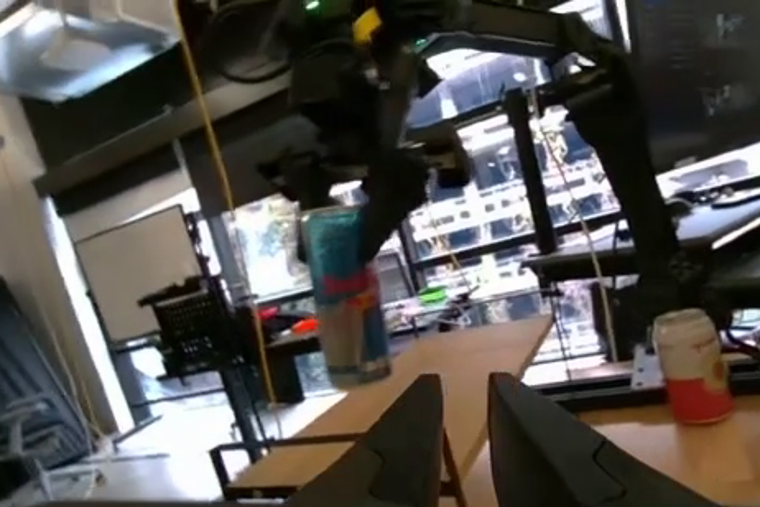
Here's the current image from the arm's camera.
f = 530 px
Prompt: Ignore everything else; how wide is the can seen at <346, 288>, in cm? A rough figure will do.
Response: 5 cm, roughly.

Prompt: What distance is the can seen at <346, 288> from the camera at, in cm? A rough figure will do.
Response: It's roughly 39 cm from the lens.

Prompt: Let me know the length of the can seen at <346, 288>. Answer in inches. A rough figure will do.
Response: 5 in.

